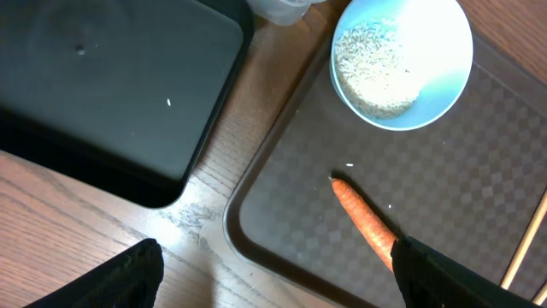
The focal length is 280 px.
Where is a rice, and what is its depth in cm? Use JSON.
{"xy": [380, 85], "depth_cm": 25.5}
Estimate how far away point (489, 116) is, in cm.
28.6
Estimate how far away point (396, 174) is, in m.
0.29
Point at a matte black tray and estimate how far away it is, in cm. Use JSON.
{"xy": [450, 175], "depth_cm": 29.2}
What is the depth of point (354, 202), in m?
0.27
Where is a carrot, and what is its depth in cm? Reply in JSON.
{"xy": [380, 238], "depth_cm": 26.9}
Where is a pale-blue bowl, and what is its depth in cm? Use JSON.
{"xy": [433, 24], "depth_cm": 24.1}
